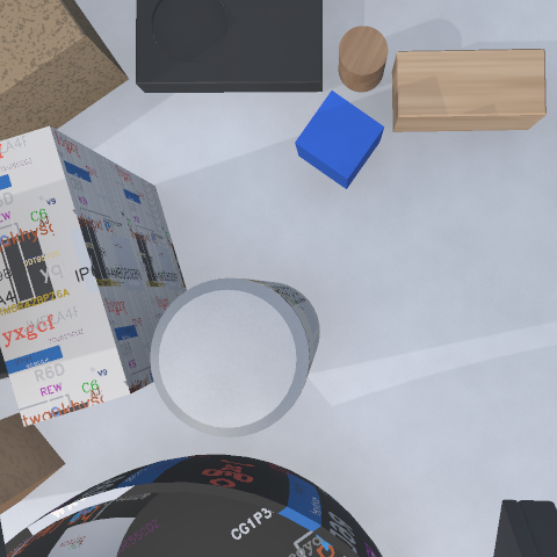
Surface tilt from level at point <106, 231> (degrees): 90 deg
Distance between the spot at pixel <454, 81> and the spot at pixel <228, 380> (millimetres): 191 millimetres
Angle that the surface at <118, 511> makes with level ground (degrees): 70 deg
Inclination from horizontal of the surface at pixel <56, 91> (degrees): 90 deg
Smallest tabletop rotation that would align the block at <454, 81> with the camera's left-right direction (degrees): 1 deg
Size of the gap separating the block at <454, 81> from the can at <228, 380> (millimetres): 99 millimetres
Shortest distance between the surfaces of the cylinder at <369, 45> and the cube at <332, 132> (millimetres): 14 millimetres
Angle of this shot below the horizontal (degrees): 85 deg
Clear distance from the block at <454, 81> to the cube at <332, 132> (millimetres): 8 millimetres
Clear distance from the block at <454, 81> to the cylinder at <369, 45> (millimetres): 4 millimetres
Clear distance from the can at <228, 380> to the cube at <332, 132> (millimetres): 60 millimetres
